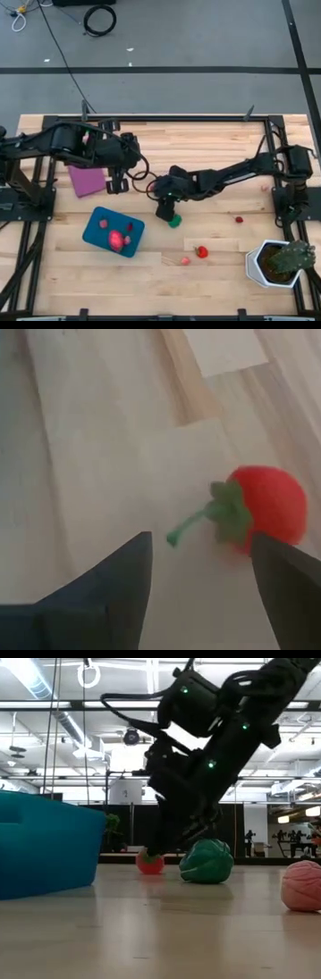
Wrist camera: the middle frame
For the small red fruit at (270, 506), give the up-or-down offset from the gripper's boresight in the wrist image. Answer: Up: 1 centimetre.
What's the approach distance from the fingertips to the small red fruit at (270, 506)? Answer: 1 centimetre.
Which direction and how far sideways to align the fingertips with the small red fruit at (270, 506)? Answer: Right: 3 centimetres.
